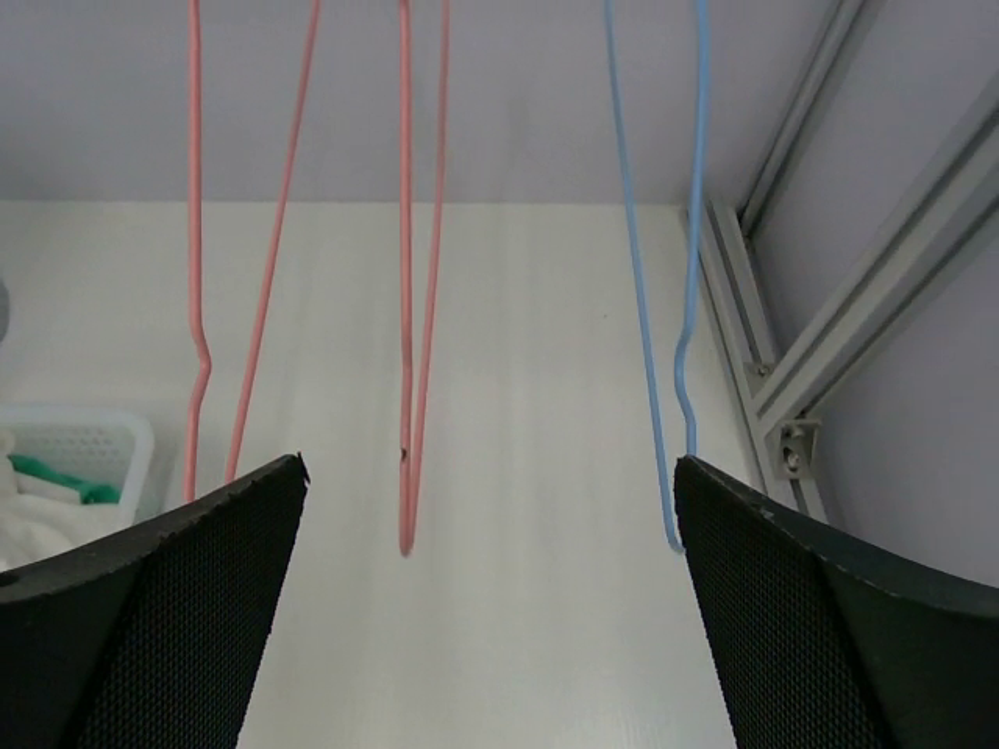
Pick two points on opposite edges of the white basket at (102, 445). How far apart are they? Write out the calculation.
Physical span: about 12.8 cm
Opposite edges: (39, 404), (161, 496)
Apparent span = sqrt((161 - 39)^2 + (496 - 404)^2) = 153 px
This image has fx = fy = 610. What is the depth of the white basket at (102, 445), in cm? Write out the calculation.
Depth = focal length * physical span / apparent span = 610 * 12.8 / 153 = 51.0 cm
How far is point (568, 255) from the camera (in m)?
0.715
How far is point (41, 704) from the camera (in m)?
0.066
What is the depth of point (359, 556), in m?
0.530
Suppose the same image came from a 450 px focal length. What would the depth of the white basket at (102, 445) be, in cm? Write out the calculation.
Depth = focal length * physical span / apparent span = 450 * 12.8 / 153 = 37.6 cm
